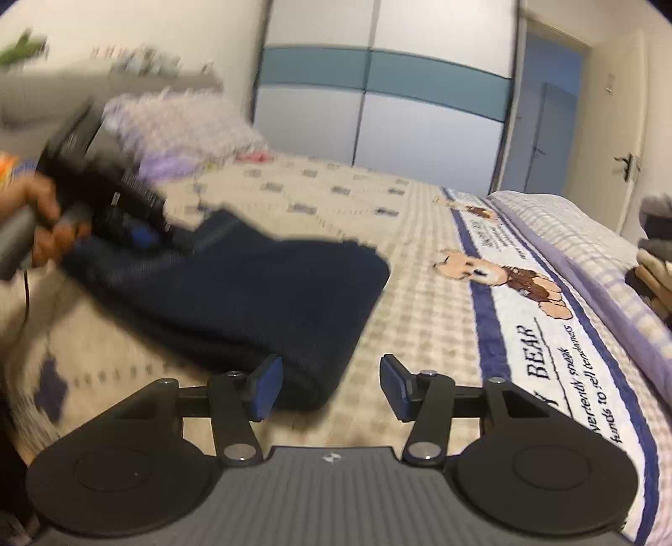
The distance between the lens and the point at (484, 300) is 0.36 m.
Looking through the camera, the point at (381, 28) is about 1.38 m away.
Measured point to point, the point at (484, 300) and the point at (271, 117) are 1.95 m apart.
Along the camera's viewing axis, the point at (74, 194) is 0.20 m out.
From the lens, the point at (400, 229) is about 0.59 m away.
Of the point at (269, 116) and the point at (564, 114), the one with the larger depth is the point at (564, 114).
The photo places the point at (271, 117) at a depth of 1.84 m.
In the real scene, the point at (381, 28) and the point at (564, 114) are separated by 2.58 m, point to point.
